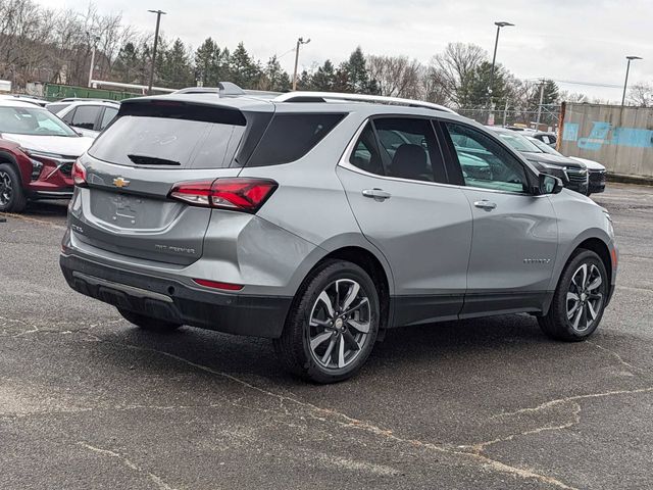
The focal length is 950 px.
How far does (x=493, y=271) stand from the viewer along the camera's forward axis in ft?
21.5

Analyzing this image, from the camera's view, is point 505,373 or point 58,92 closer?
point 505,373

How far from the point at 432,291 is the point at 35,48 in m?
78.0

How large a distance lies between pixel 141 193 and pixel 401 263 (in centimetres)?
165

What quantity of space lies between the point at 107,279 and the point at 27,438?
1340 mm

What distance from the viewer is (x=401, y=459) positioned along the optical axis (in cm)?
449

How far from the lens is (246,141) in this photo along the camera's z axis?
5.37 meters

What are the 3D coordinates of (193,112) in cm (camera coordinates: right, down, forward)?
(-79, -78, 561)

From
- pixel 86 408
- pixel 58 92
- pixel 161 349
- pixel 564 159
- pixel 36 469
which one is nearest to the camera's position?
pixel 36 469

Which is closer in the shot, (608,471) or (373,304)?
(608,471)

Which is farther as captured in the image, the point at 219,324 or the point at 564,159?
the point at 564,159

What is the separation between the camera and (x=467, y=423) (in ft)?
16.9

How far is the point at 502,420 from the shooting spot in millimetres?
5250

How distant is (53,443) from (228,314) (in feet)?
3.95

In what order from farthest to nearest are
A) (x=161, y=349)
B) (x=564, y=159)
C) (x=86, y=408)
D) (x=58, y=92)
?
(x=58, y=92)
(x=564, y=159)
(x=161, y=349)
(x=86, y=408)

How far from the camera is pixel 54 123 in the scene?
14750mm

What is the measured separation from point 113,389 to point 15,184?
8.60 metres

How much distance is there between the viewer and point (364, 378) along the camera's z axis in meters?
5.93

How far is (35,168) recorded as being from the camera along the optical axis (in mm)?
13070

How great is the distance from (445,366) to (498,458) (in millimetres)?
1780

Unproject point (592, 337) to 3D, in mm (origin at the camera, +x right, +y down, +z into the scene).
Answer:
(2132, 741, 7586)

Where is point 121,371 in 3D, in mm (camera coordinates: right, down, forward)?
(-1235, 761, 5707)

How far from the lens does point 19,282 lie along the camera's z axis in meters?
8.17
